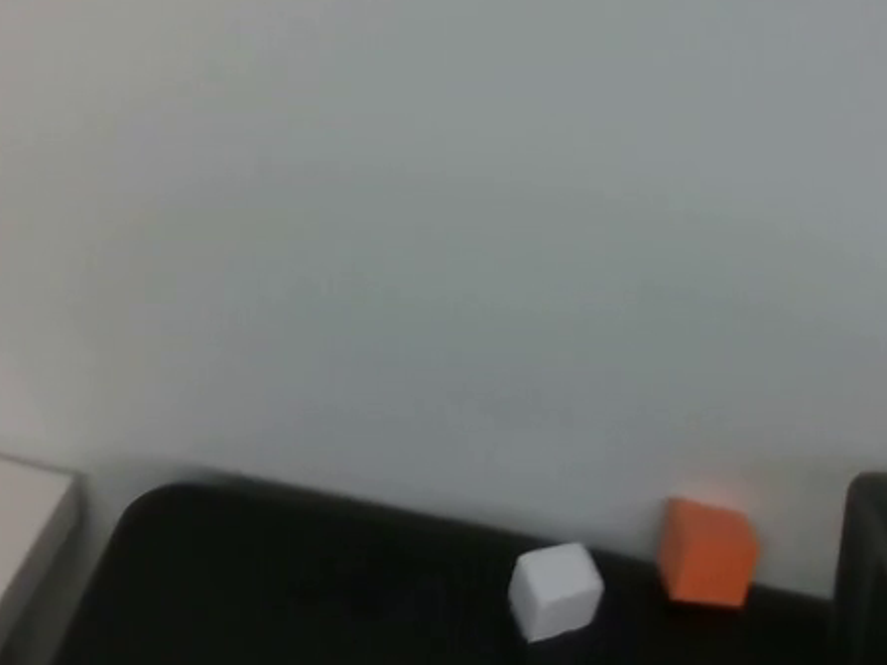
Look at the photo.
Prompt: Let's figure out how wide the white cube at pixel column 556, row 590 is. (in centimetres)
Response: Approx. 4.8 centimetres

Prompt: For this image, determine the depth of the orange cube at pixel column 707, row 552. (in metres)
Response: Approx. 0.600 metres

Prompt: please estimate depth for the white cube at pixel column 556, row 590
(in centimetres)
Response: Approx. 57.2 centimetres

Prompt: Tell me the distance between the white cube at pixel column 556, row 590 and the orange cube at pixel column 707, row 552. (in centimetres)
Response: Approx. 8.3 centimetres

